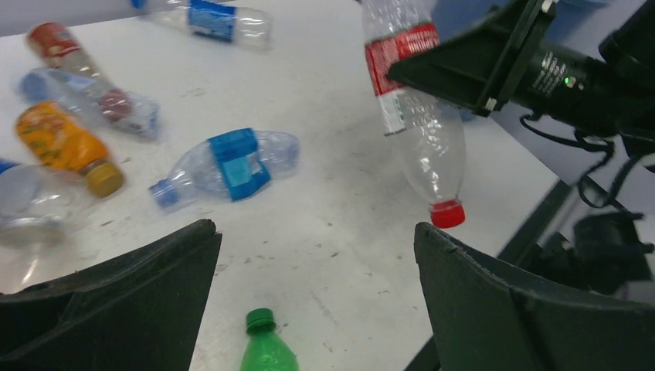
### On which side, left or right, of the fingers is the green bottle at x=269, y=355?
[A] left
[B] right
A

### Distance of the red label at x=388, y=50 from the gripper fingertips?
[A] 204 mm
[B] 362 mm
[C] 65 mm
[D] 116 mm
A

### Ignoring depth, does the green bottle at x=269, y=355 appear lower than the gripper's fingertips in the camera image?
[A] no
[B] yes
B

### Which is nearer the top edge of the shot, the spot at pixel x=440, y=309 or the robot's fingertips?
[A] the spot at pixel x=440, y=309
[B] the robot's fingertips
B

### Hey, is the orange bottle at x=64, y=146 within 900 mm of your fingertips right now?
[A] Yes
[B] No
A

